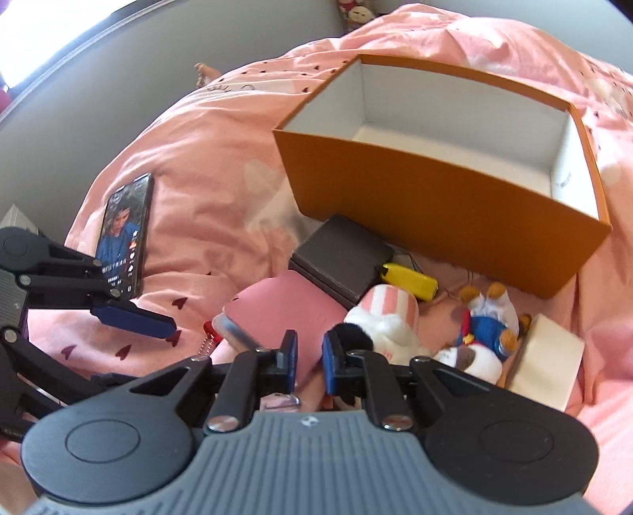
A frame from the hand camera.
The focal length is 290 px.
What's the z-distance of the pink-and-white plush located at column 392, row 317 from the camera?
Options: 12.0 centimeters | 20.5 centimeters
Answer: 20.5 centimeters
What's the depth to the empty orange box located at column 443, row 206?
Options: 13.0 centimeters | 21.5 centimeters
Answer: 21.5 centimeters
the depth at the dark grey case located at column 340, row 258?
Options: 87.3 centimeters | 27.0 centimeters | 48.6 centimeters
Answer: 27.0 centimeters
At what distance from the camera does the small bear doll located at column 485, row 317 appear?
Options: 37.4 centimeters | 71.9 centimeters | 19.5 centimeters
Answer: 19.5 centimeters
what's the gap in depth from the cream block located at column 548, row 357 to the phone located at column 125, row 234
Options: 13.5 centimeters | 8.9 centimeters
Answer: 8.9 centimeters
